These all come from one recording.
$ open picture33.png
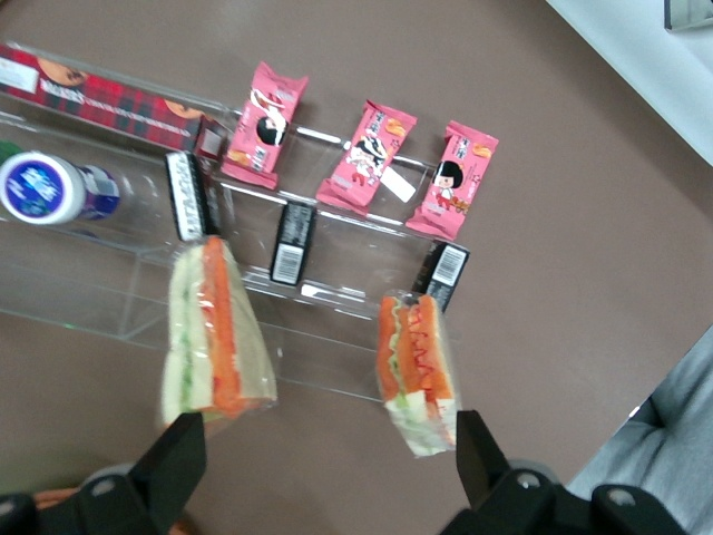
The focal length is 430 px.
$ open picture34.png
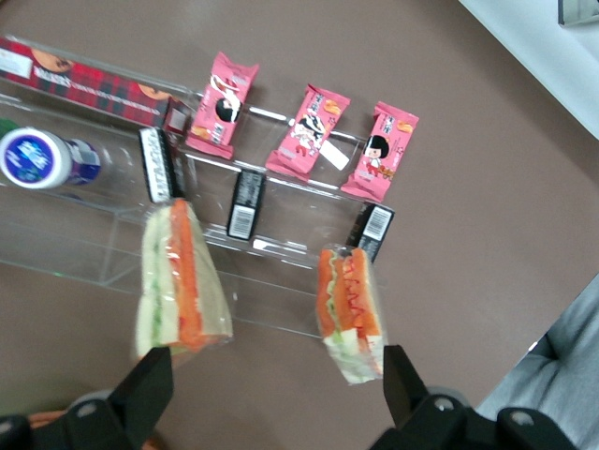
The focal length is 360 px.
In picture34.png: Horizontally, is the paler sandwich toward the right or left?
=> left
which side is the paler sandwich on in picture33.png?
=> left
